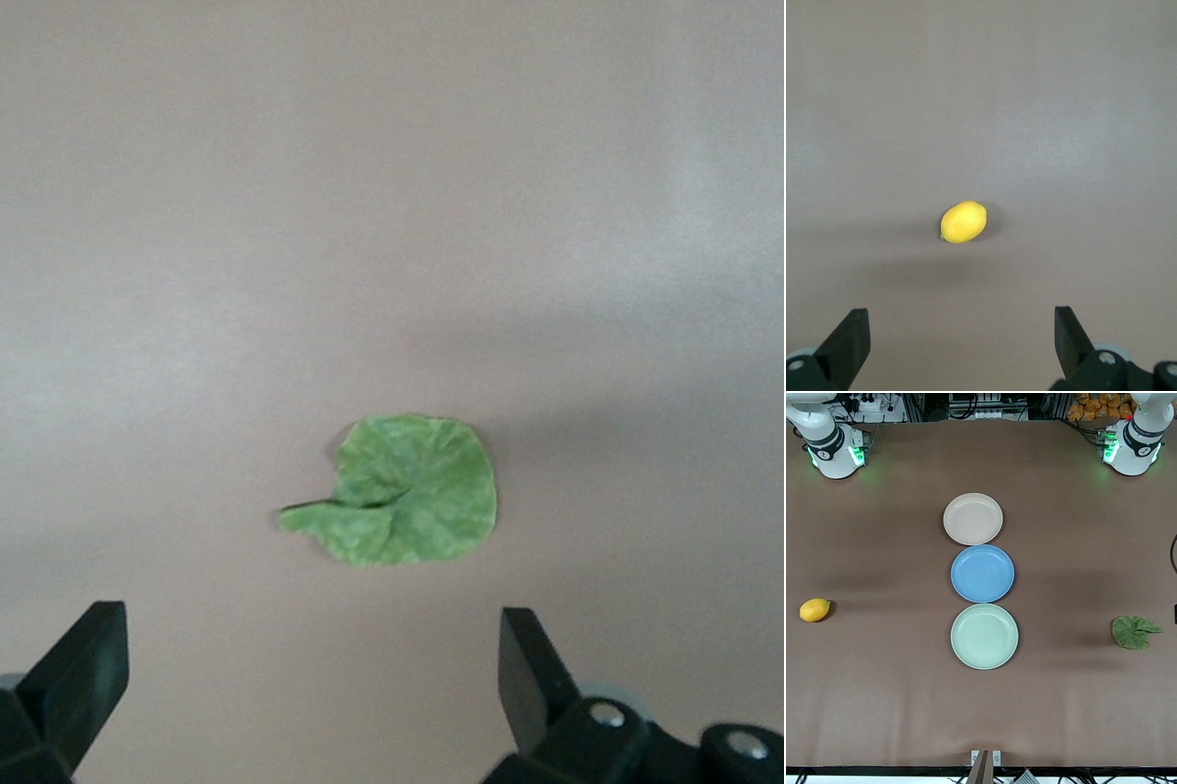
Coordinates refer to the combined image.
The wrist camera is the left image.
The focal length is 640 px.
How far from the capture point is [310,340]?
42.6 cm

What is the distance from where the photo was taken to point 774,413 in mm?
452

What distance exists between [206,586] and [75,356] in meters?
0.181

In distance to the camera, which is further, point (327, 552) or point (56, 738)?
point (327, 552)

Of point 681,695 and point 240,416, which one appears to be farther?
point 681,695

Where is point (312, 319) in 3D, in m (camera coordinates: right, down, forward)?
(-0.054, -0.049, 0.425)

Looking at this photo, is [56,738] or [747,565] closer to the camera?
[56,738]

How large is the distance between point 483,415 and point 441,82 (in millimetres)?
224

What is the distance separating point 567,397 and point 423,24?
0.266 metres

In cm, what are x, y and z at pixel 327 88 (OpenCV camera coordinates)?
(-4.3, -20.1, 41.8)

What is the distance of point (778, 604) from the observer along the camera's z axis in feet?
1.511

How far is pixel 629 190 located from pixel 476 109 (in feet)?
0.382

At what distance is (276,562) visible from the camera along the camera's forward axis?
1.422ft

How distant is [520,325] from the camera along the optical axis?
43.6 centimetres

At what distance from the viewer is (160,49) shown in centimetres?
40.9

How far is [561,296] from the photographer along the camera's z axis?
0.436 m

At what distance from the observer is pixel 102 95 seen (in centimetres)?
40.7

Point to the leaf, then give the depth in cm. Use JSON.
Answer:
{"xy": [397, 512], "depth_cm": 43.0}
